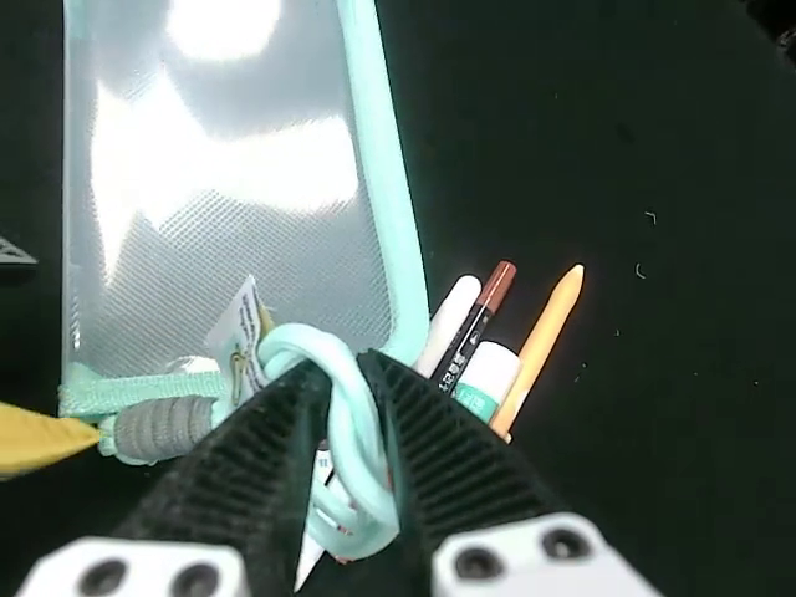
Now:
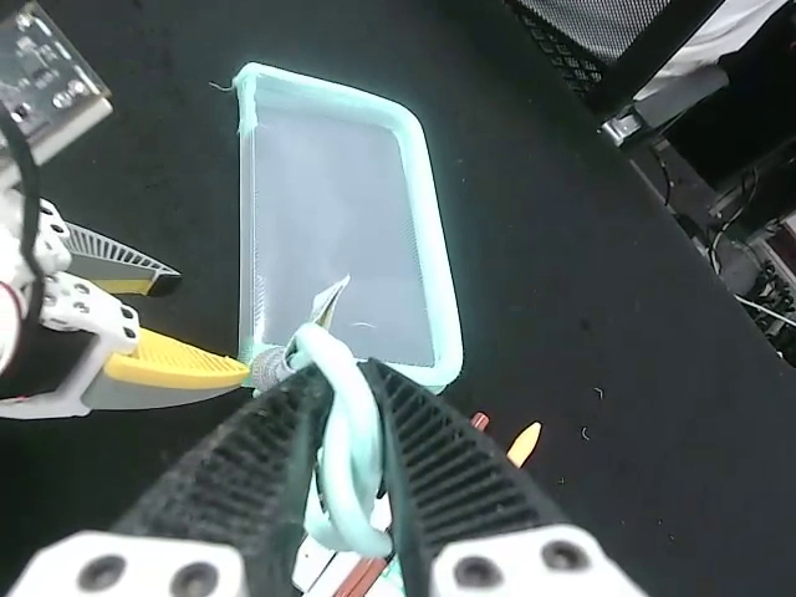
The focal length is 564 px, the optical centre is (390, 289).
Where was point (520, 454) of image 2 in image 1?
[558, 309]
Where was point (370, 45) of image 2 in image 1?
out of view
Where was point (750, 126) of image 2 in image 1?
out of view
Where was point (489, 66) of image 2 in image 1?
out of view
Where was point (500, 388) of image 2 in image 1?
[527, 226]
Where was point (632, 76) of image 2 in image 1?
out of view
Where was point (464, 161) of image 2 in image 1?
out of view
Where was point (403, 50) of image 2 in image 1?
out of view
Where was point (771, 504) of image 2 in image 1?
out of view
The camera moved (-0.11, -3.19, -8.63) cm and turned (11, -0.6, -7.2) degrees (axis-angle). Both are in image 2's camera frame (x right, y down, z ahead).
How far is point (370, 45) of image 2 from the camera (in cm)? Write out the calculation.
In image 1: out of view, so can't triangulate
Estimated depth ≈ 42.2 cm
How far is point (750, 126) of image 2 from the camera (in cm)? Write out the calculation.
In image 1: out of view, so can't triangulate
Estimated depth ≈ 140.8 cm
